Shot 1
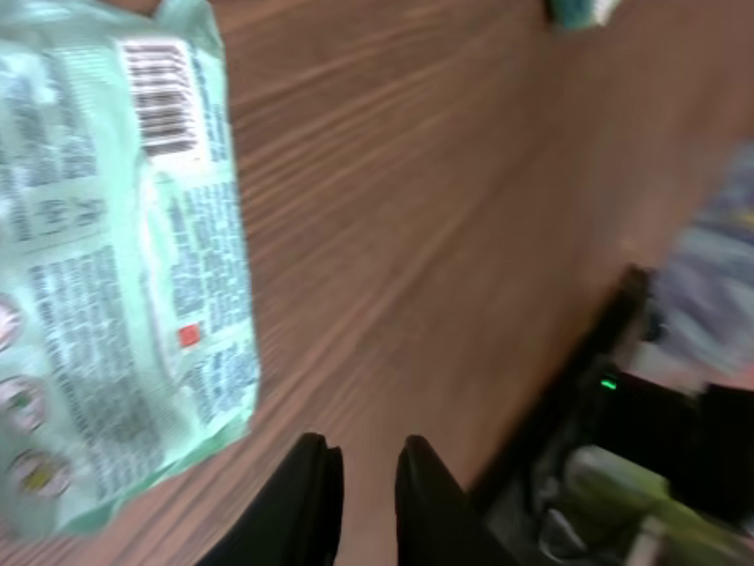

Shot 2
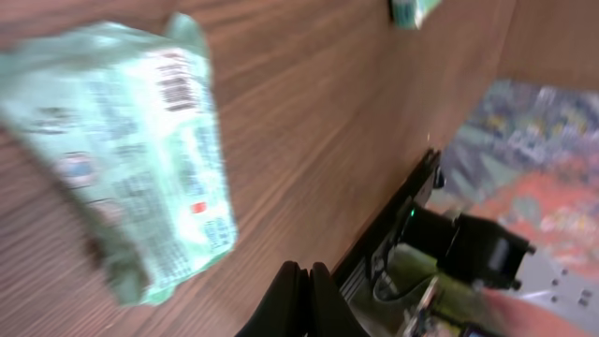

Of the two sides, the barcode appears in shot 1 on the left.
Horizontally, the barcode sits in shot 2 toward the left.
